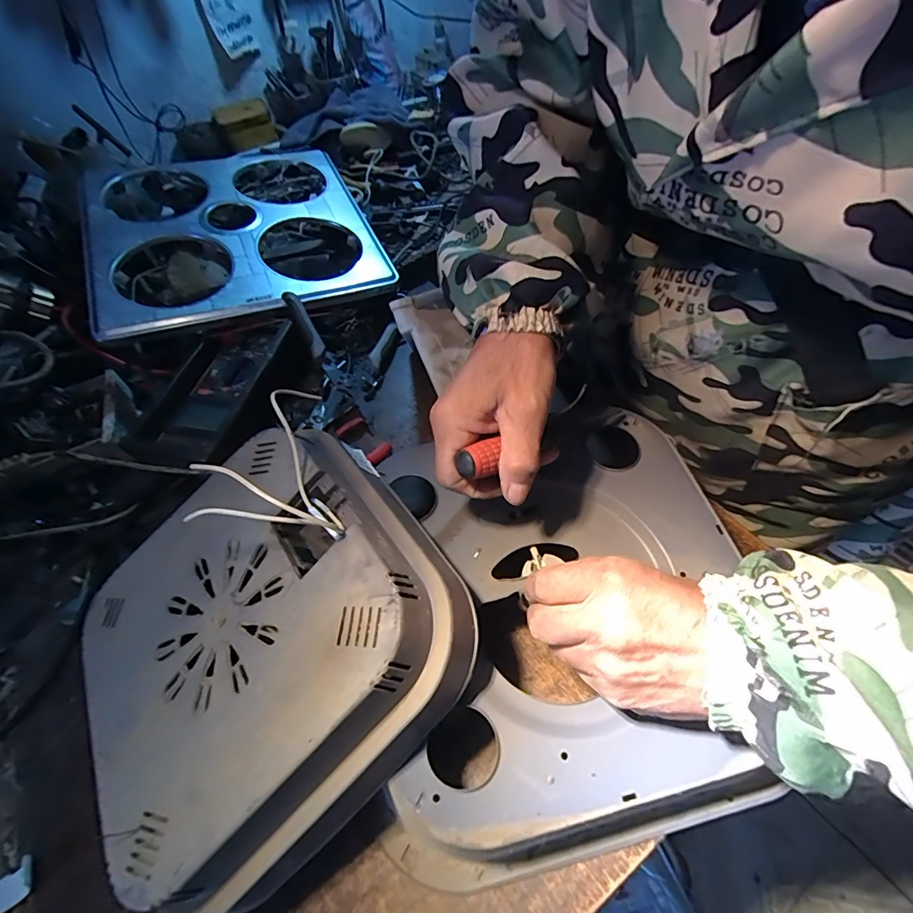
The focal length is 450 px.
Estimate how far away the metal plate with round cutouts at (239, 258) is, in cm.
62.1
